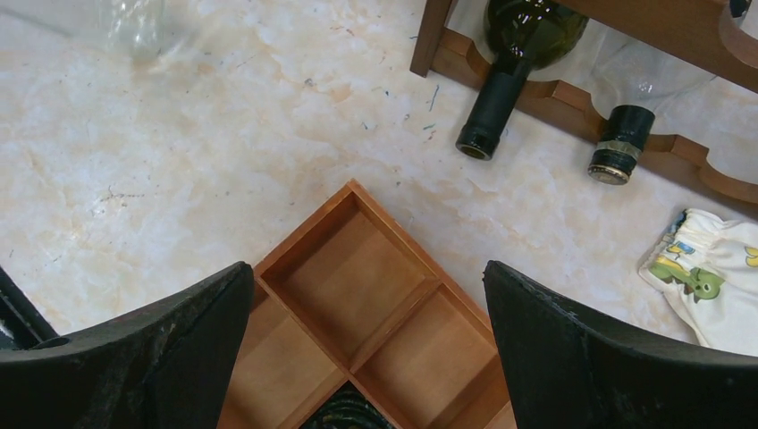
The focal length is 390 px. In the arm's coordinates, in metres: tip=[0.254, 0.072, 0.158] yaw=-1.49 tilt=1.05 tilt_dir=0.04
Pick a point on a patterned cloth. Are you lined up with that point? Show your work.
Patterned cloth: at (701, 267)
Going straight down, the gripper lands at: (358, 279)
Error right in the picture ~ 0.254 m
Error up in the picture ~ 0.007 m
Picture right, in the arm's axes = (cos(yaw), sin(yaw)) = (cos(-1.49), sin(-1.49)) = (0.081, -0.997)
Picture up, in the arm's axes = (-sin(yaw), cos(yaw)) = (0.997, 0.081)
Move = error right * picture right + error up * picture up = 0.254 * (0.081, -0.997) + 0.007 * (0.997, 0.081) = (0.028, -0.253) m
Target = tip + move = (0.254, 0.072) + (0.028, -0.253) = (0.282, -0.181) m
Length of the move = sqrt(0.028**2 + (-0.253)**2) = 0.255 m
Lined up (within 0.02 m)? 0.255 >= 0.02, so no
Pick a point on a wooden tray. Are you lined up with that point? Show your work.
Wooden tray: at (366, 321)
Going straight down, the gripper lands at: (358, 279)
Error right in the picture ~ 0.007 m
Error up in the picture ~ -0.031 m
Picture right, in the arm's axes = (cos(yaw), sin(yaw)) = (cos(-1.49), sin(-1.49)) = (0.081, -0.997)
Picture up, in the arm's axes = (-sin(yaw), cos(yaw)) = (0.997, 0.081)
Move = error right * picture right + error up * picture up = 0.007 * (0.081, -0.997) + (-0.031) * (0.997, 0.081) = (-0.030, -0.009) m
Target = tip + move = (0.254, 0.072) + (-0.030, -0.009) = (0.224, 0.063) m
Length of the move = sqrt((-0.030)**2 + (-0.009)**2) = 0.031 m
Lined up (within 0.02 m)? 0.031 >= 0.02, so no
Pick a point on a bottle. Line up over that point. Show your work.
Bottle: at (533, 27)
Going straight down, the gripper lands at: (358, 279)
Error right in the picture ~ 0.118 m
Error up in the picture ~ 0.173 m
Picture right, in the arm's axes = (cos(yaw), sin(yaw)) = (cos(-1.49), sin(-1.49)) = (0.081, -0.997)
Picture up, in the arm's axes = (-sin(yaw), cos(yaw)) = (0.997, 0.081)
Move = error right * picture right + error up * picture up = 0.118 * (0.081, -0.997) + 0.173 * (0.997, 0.081) = (0.182, -0.104) m
Target = tip + move = (0.254, 0.072) + (0.182, -0.104) = (0.436, -0.032) m
Length of the move = sqrt(0.182**2 + (-0.104)**2) = 0.210 m
Lined up already (within 0.02 m)? 0.210 >= 0.02, so no
